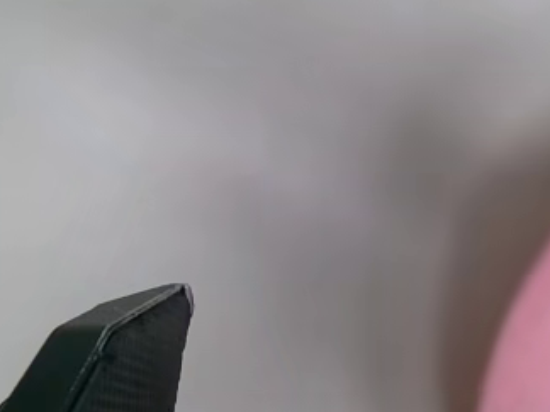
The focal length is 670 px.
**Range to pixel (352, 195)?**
About 20.9 cm

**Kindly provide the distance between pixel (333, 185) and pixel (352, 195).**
About 0.7 cm

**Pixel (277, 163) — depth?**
About 21.1 cm

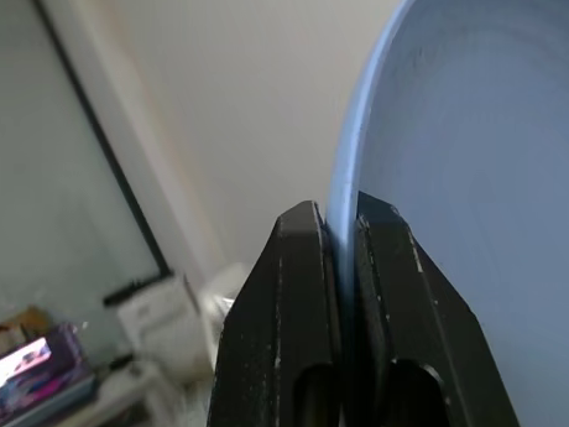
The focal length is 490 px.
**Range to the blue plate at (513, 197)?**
About 14.1 cm

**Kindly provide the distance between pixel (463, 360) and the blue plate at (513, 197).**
About 9.3 cm

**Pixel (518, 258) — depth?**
About 13.9 cm

